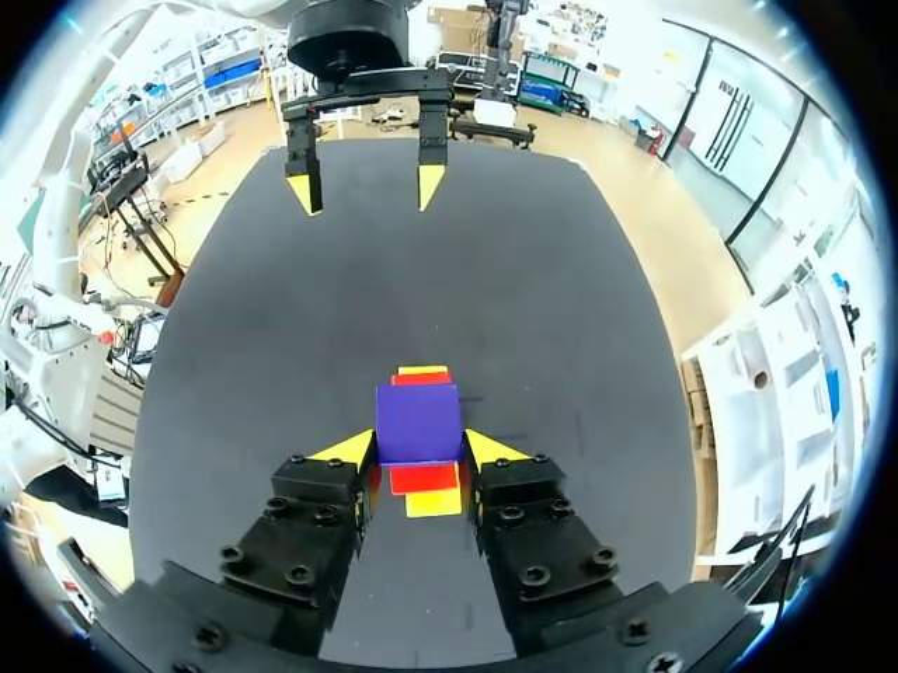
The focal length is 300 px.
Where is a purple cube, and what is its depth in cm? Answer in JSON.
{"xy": [418, 431], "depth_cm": 9.5}
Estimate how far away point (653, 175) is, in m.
2.275
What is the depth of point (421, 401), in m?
0.100
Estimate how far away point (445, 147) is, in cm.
18.6
